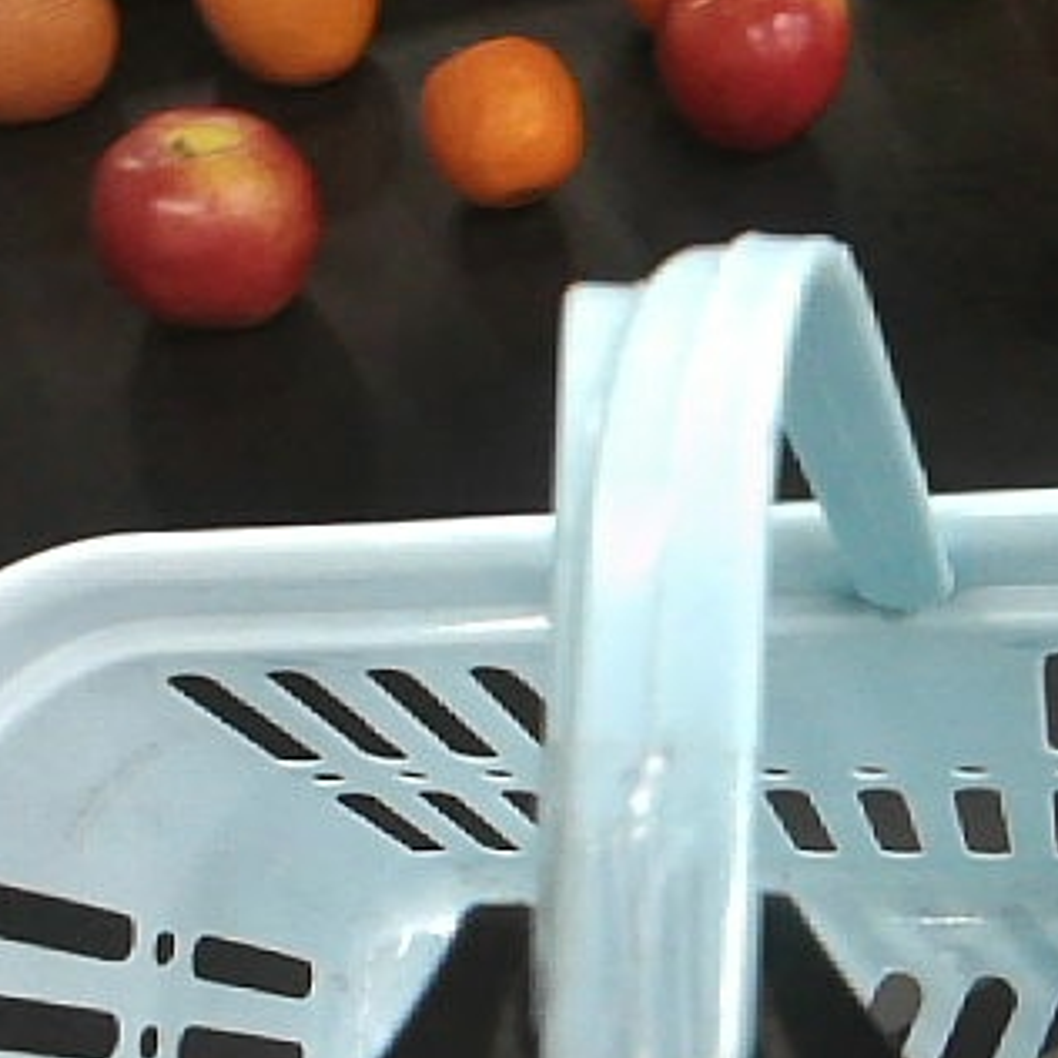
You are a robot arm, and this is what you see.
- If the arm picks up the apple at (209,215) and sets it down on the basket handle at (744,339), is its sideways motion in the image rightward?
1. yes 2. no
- 1
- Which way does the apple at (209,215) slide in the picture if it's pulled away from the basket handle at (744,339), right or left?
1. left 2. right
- 1
